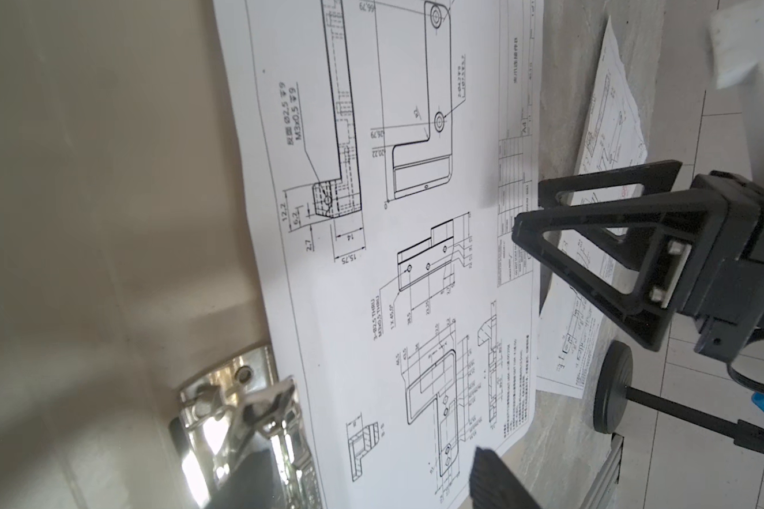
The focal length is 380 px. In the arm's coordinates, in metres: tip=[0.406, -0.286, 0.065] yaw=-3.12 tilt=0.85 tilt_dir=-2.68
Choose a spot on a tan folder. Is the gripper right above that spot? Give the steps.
Tan folder: at (47, 120)
Spot straight below the gripper: (267, 396)
Gap right in the picture ≈ -0.048 m
Gap up in the picture ≈ 0.077 m
Picture right, in the arm's axes = (cos(yaw), sin(yaw)) = (cos(-3.12), sin(-3.12)) = (-1.000, -0.022)
Picture up, in the arm's axes = (-sin(yaw), cos(yaw)) = (0.022, -1.000)
Move = gap right × picture right + gap up × picture up = -0.048 × (-1.000, -0.022) + 0.077 × (0.022, -1.000) = (0.050, -0.076) m
Target = tip + move = (0.406, -0.286) + (0.050, -0.076) = (0.456, -0.362) m
Length of the move = √(0.050² + (-0.076)²) = 0.091 m
Lined up (within 0.02 m)? 0.091 ≥ 0.02, so no
